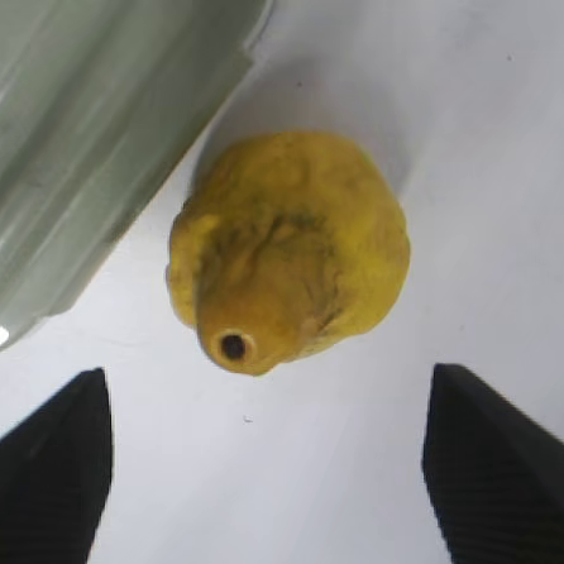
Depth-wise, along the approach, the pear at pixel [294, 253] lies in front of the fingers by 3.6 centimeters.
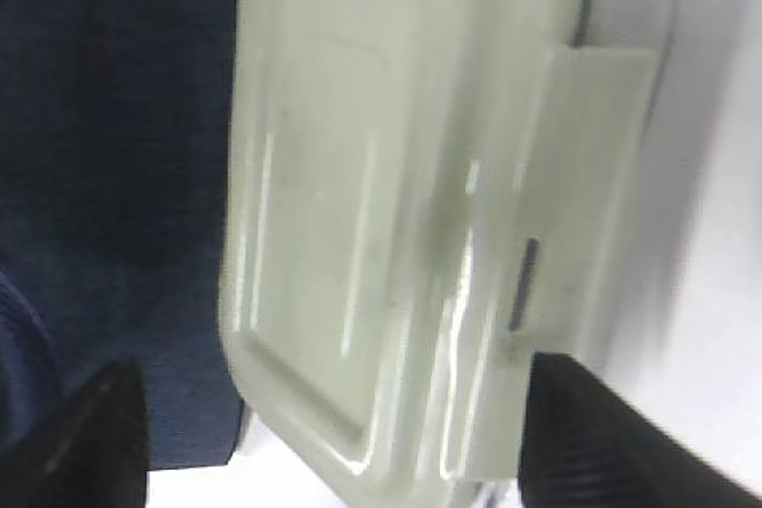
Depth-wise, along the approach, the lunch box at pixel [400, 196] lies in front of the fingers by 4.3 centimeters.
